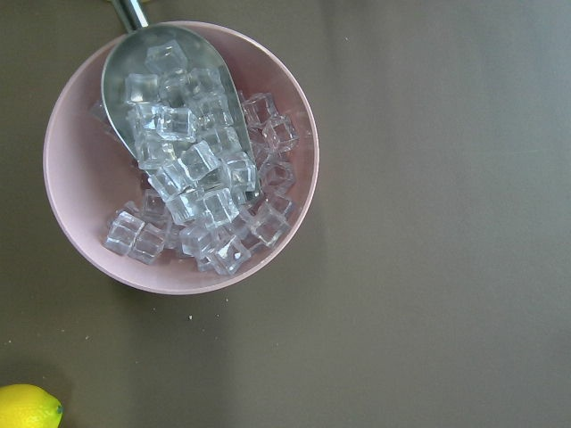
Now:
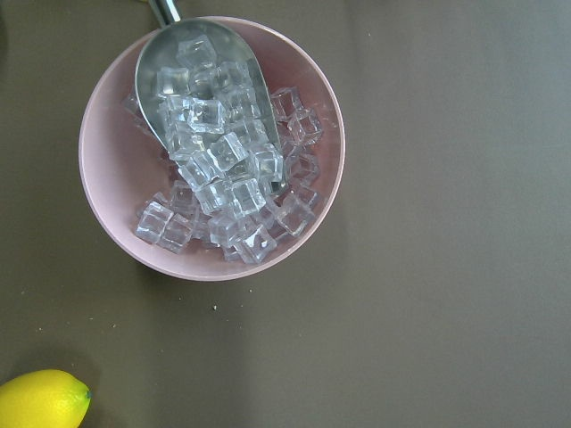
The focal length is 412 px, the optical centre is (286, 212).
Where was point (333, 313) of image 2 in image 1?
[310, 321]
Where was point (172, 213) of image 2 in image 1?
[143, 223]
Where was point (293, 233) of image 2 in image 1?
[267, 243]
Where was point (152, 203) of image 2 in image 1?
[122, 213]
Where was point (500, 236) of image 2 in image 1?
[476, 242]
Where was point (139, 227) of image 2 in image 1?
[109, 238]
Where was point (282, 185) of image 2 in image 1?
[256, 194]
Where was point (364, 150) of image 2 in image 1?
[341, 156]
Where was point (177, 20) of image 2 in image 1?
[145, 25]
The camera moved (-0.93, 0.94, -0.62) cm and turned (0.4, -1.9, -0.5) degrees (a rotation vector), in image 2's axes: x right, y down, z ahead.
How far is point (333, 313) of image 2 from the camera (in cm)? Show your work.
Same point in image 1: (310, 321)
Lens distortion: small
With the camera's turn undone = (310, 321) rotated by (-0.4, 1.9, 0.5) degrees = (323, 325)
Parallax in y = 325 − 313 = 12 px
Pixels from centre = 325 − 212 = 113 px
Depth = (focal length × move down − pixels from centre × move ahead) ÷ parallax = (412 × 0.94 − 113 × (-0.62)) ÷ 12 = (387.28 − (-70.06)) ÷ 12 = 457.34 ÷ 12 = 38.1 cm
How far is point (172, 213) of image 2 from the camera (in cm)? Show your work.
Same point in image 1: (143, 223)
Lens distortion: small
With the camera's turn undone = (143, 223) rotated by (-0.4, 1.9, 0.5) degrees = (158, 225)
Parallax in x = 158 − 172 = -14 px
Pixels from centre = 158 − 286 = -128 px
Depth = (focal length × move right − pixels from centre × move ahead) ÷ parallax = (412 × (-0.93) − (-128) × (-0.62)) ÷ (-14) = (-383.16 − 79.36) ÷ (-14) = -462.52 ÷ (-14) = 33.0 cm
